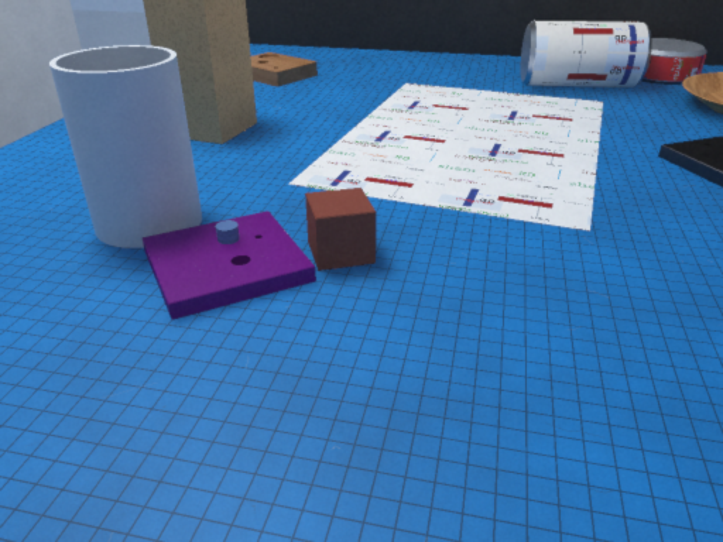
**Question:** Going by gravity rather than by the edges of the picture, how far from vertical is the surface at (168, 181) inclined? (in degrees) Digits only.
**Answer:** 0

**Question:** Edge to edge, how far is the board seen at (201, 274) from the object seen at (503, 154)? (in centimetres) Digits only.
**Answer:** 6.1

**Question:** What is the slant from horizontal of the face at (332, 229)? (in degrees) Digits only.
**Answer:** 90

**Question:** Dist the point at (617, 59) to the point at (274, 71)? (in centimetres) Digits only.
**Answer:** 36.2

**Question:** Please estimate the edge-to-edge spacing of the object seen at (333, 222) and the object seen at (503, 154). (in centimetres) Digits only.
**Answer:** 5.6

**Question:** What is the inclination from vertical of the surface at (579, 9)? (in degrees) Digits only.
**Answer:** 0

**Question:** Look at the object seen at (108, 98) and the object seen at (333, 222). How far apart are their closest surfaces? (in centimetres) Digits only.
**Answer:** 7.5

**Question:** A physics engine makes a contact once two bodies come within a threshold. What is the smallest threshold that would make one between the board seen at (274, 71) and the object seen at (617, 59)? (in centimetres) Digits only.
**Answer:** 23.4

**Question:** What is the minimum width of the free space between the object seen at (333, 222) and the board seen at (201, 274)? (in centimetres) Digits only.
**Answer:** 0.5

